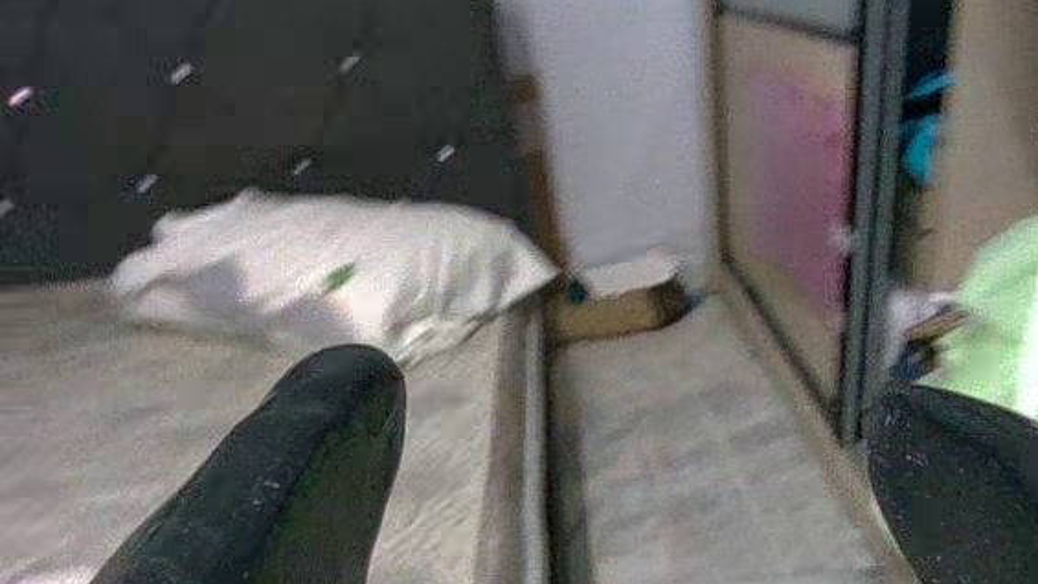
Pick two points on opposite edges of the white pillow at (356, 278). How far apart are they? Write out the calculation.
Actual size ≈ 58.7 cm
Edges: (125, 260), (532, 292)
Apparent size = √((532 − 125)² + (292 − 260)²) = 408 px
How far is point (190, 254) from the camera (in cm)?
103.3
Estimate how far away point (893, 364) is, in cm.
104.4
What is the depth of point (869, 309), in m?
1.09
